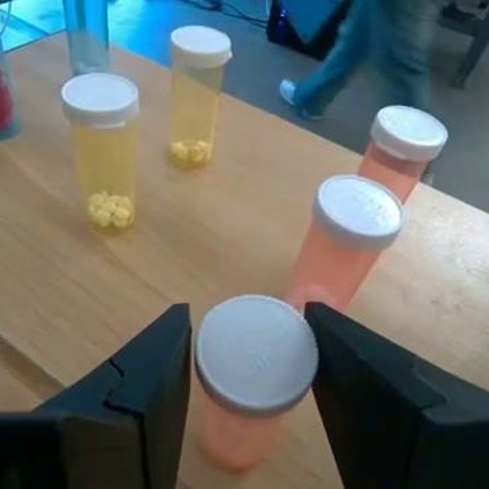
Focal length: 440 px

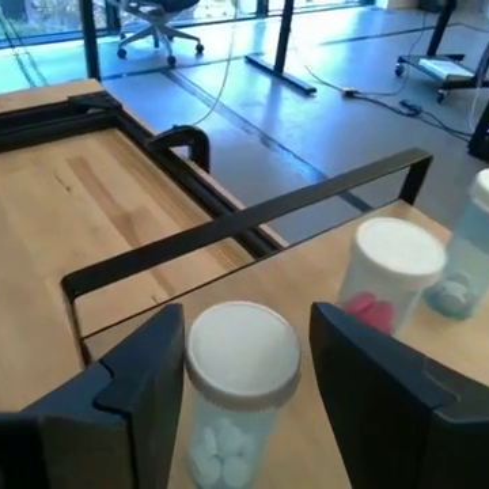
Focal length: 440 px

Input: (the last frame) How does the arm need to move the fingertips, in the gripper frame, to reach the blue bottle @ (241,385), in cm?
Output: 0.5 to the left, 0.4 down, 2.0 back
